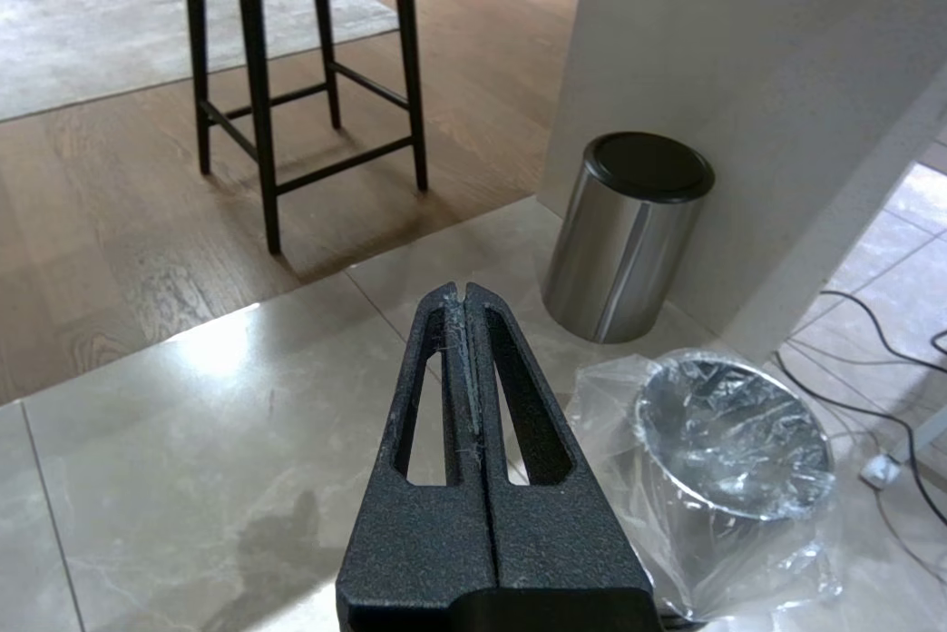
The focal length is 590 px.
Planning a pinch grasp: is the trash bin @ (646, 178) narrower than the 31cm finger gap?
=> Yep
So how long's the trash bin @ (646, 178)?
=> 38.2cm
How far is the trash bin @ (646, 178) from me, looking through this camera?
=> 93.8cm
